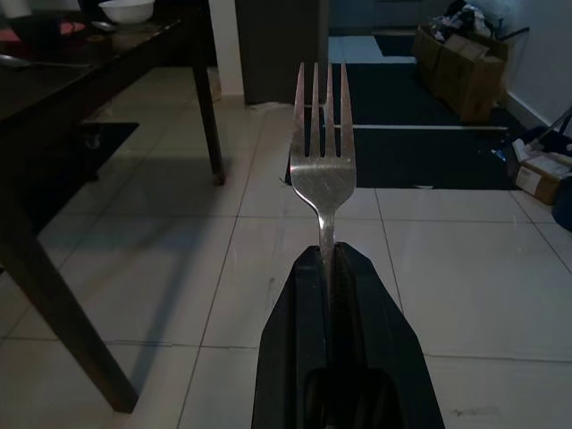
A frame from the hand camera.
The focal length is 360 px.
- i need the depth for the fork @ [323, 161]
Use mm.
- The z-distance from the camera to the fork @ [323, 161] is 122 mm.
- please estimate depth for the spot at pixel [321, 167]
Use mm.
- The range from the camera to the spot at pixel [321, 167] is 121 mm.
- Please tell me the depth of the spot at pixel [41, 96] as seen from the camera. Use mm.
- The spot at pixel [41, 96] has a depth from the camera of 532 mm.
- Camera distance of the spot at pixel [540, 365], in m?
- The depth of the spot at pixel [540, 365] is 0.865 m.
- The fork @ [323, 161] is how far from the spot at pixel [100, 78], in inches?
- The actual distance between the spot at pixel [100, 78] and the fork @ [323, 161] is close to 25.8 in.
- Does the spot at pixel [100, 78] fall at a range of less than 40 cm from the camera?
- No
